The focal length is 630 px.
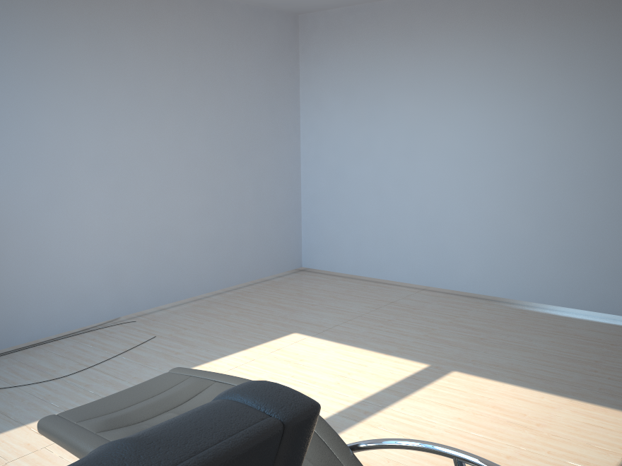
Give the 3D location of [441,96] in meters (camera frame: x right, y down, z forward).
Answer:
(1.26, -1.33, 6.13)

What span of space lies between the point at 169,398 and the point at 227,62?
4648 millimetres

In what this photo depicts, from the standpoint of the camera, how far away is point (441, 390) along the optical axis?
156 inches

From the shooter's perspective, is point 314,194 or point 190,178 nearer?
point 190,178

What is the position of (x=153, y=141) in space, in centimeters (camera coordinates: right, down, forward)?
(-142, -82, 559)

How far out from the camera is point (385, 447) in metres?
2.02

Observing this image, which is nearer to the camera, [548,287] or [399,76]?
[548,287]

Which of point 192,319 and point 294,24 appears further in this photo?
point 294,24

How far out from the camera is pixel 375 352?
183 inches

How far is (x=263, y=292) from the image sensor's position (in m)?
6.45

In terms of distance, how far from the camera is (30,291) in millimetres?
4780

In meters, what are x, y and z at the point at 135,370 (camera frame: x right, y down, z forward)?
(-1.22, 0.96, 4.32)

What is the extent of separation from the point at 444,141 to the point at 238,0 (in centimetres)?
248

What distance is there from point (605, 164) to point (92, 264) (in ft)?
14.4

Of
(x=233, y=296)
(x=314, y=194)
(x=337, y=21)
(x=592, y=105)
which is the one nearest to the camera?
(x=592, y=105)

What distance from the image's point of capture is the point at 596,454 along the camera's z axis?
10.4 ft

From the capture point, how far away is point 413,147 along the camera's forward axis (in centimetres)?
638

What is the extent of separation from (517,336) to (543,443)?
1783mm

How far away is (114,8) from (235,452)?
16.9 ft

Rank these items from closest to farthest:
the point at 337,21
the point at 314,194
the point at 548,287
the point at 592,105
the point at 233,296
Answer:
the point at 592,105 → the point at 548,287 → the point at 233,296 → the point at 337,21 → the point at 314,194

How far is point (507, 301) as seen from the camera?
599cm

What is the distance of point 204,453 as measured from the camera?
0.72 m

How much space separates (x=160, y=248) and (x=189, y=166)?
838 millimetres
